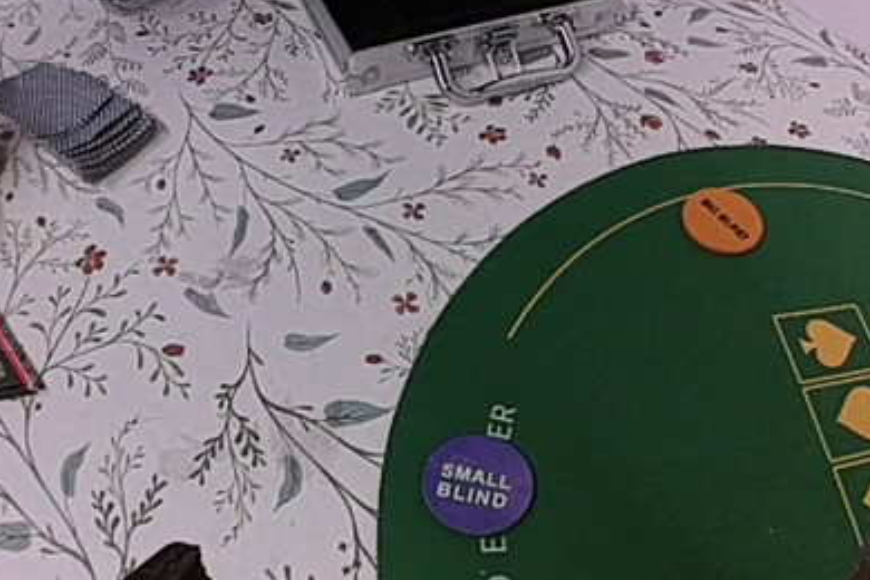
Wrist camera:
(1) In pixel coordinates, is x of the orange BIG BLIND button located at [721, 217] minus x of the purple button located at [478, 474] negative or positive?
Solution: Positive
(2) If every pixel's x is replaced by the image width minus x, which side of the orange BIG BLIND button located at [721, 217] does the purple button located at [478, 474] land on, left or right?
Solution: Right
